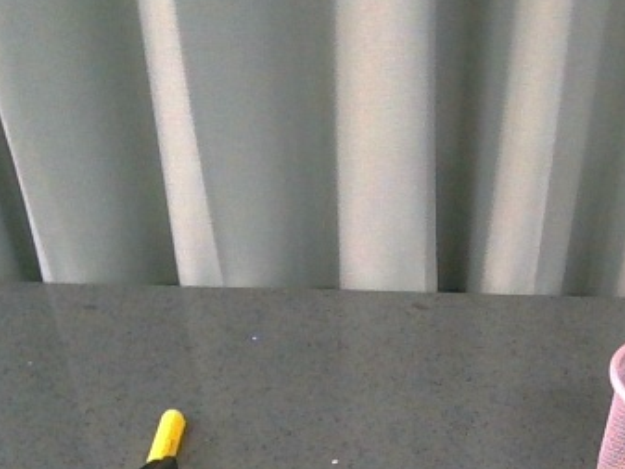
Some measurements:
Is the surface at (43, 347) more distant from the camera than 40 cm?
Yes.
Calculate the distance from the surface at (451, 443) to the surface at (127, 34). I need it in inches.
Around 16.2 in.
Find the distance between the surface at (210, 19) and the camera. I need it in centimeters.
Around 57.5 cm.
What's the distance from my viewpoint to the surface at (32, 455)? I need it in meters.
Around 0.484 m.
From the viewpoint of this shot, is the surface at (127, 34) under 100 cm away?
Yes.
